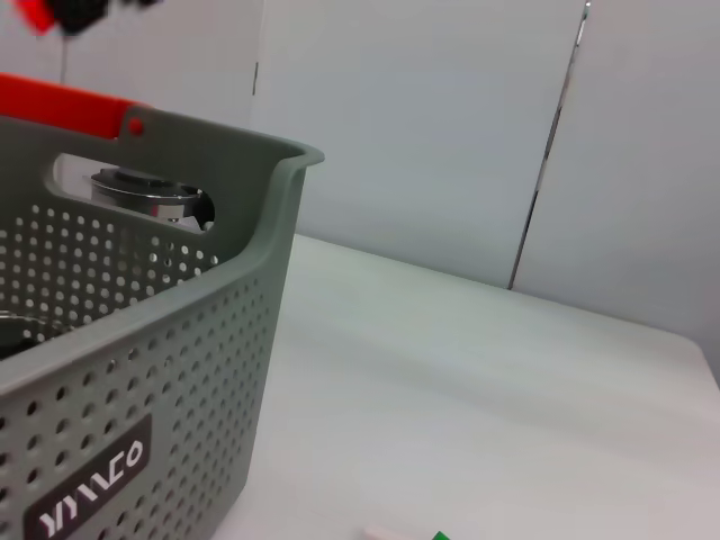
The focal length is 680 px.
**Question:** Work out how far the spot at <276, 250> is from the camera's viewpoint.
**Answer:** approx. 30.7 centimetres

**Question:** From the camera, how far is the spot at <42, 78>?
**Answer:** approx. 52.7 centimetres

**Question:** closer to camera: the spot at <515, 440> or the spot at <281, 452>?
**Answer:** the spot at <281, 452>

**Question:** Tell me how far into the scene the spot at <173, 209> sits, measured from the camera.
**Answer:** approx. 53.2 centimetres

**Question:** Report the depth value at the spot at <605, 475>.
**Answer:** approx. 46.9 centimetres

**Question:** How far away from the viewer does the spot at <397, 426> sit?
**Answer:** approx. 48.0 centimetres

**Question:** If you measured straight from the spot at <281, 452> to the spot at <276, 250> with a ruler, what would you get?
**Answer:** approx. 16.9 centimetres

**Question:** If you stretched a string from the spot at <397, 426> straight to the spot at <42, 78>, how long would it be?
**Answer:** approx. 37.4 centimetres

